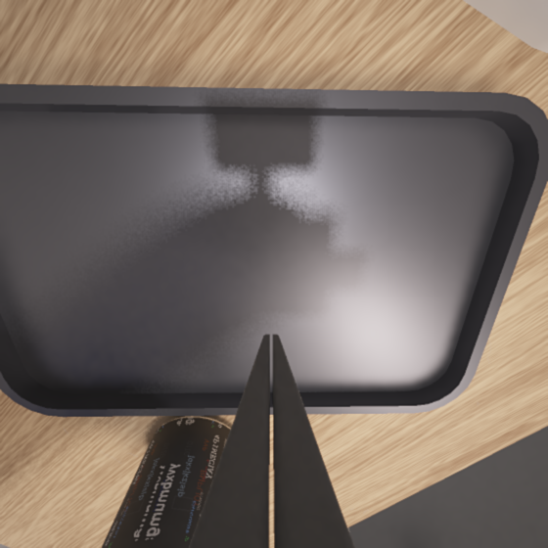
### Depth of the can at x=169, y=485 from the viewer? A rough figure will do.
Roughly 14 cm.

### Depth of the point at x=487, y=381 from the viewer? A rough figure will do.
Roughly 18 cm.

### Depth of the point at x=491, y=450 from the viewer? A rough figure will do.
Roughly 21 cm.

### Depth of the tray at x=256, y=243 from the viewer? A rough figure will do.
Roughly 14 cm.

